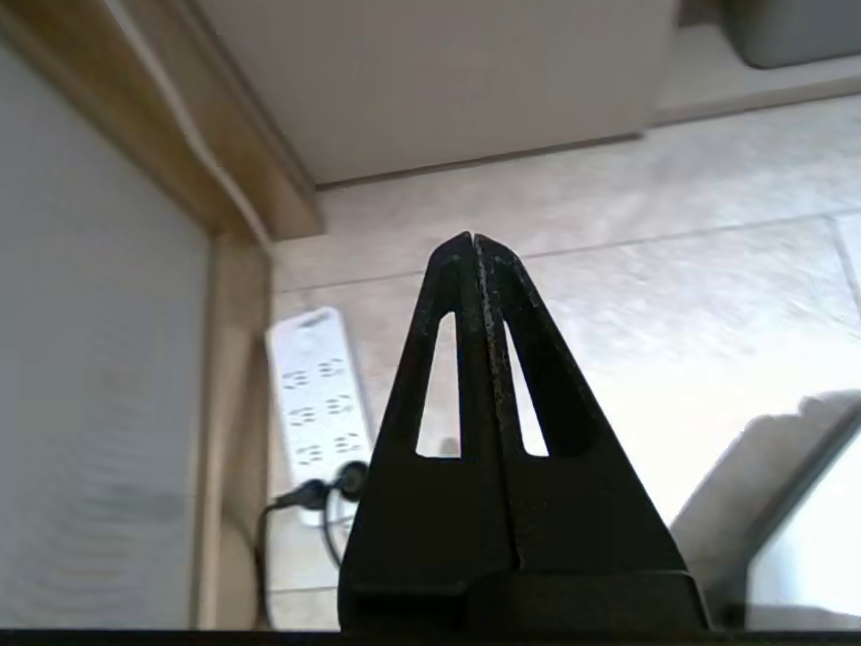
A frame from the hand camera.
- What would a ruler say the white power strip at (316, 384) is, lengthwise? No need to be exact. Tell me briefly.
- Measured end to end, the white power strip at (316, 384) is approximately 18 cm.
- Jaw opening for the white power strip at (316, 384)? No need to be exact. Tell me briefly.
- Side to side, the width of the white power strip at (316, 384) is about 10 cm.
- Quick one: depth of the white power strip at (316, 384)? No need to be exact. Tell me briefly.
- The white power strip at (316, 384) appears at a camera distance of 73 cm.
